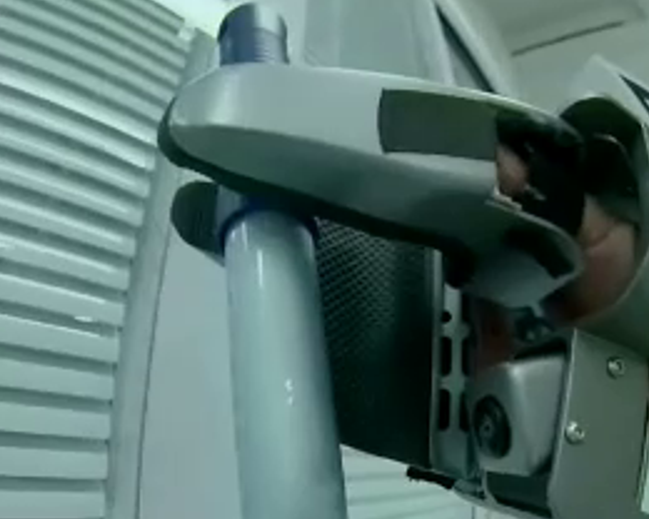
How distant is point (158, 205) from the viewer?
10.32 inches

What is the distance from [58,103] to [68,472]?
241 millimetres

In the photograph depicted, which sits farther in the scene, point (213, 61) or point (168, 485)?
point (213, 61)

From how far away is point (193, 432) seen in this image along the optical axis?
214 mm

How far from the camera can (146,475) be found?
0.595 ft

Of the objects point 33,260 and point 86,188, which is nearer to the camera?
point 33,260

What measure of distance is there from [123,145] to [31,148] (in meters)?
0.063

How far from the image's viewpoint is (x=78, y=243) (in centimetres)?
21.2

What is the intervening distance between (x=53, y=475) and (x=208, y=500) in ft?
0.331

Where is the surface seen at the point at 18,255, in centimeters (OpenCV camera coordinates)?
(-16.9, -1.5, 18.3)

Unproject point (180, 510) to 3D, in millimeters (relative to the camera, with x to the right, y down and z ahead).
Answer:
(-90, 150, 186)

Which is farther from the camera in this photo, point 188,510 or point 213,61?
point 213,61

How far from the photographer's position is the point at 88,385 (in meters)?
0.182

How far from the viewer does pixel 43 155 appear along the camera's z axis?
215mm

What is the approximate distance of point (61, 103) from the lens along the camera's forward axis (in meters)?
0.236

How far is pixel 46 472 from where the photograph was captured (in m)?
0.145

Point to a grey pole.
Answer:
(293,515)

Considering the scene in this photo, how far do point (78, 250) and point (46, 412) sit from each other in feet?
0.325
